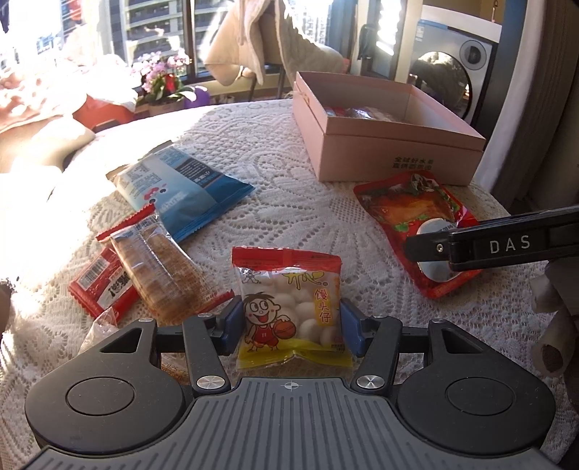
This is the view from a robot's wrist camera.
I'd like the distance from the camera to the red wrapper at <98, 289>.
Estimated at 15 cm.
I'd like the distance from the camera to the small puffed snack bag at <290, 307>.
Estimated at 14 cm.
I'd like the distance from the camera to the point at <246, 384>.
Estimated at 6 cm.
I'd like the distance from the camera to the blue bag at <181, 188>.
Estimated at 22 cm.
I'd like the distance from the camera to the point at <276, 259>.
Estimated at 16 cm.
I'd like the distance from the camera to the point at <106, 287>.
Estimated at 16 cm.
